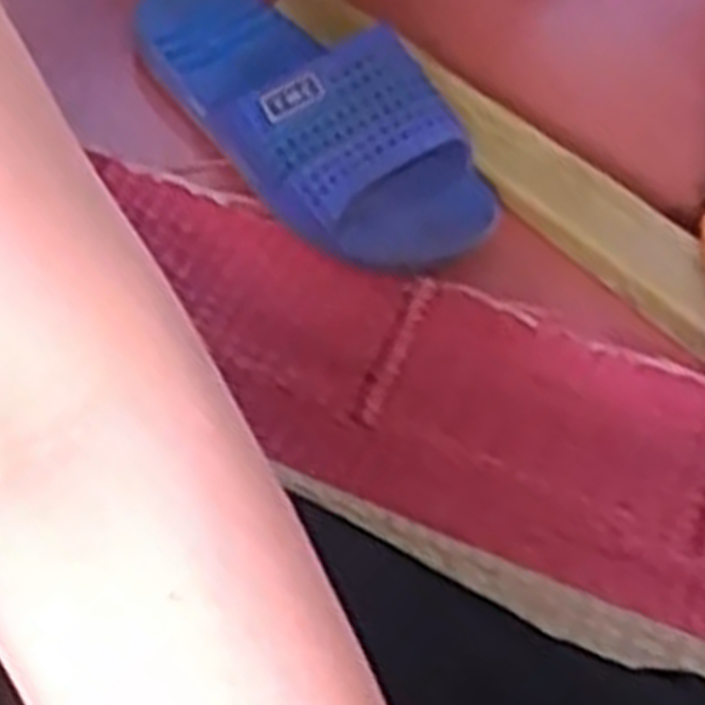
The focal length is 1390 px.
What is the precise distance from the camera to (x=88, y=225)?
28.7 cm

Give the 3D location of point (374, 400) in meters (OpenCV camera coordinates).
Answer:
(0.009, 0.021, 0.611)

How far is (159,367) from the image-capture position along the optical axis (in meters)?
0.294

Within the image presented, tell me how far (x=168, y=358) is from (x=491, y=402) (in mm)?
335

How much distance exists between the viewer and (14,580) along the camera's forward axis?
0.297 meters

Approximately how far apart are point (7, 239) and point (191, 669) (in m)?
0.097

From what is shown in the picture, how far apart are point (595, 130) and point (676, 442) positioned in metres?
0.181

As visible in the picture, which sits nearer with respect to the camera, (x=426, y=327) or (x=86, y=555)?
(x=86, y=555)

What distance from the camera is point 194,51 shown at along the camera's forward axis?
0.691m

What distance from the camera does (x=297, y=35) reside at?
2.289 ft

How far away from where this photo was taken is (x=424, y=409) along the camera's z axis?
0.613 metres

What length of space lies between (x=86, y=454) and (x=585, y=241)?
0.410m

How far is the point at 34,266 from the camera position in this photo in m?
0.270

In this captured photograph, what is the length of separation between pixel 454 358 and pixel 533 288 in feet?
0.182

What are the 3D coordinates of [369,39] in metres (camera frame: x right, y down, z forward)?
(0.007, -0.149, 0.676)

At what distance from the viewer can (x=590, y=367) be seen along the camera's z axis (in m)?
0.634

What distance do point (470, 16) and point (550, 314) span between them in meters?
0.192

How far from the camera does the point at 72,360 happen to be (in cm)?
28.2

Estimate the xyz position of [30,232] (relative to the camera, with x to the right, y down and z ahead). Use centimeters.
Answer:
(-6.3, -2.4, 27.0)

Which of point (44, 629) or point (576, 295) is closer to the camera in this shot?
point (44, 629)

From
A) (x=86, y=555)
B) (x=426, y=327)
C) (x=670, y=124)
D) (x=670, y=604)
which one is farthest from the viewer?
(x=670, y=124)

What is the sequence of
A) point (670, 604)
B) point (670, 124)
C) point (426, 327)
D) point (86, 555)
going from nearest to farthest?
point (86, 555), point (670, 604), point (426, 327), point (670, 124)

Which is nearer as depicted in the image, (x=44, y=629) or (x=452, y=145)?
(x=44, y=629)
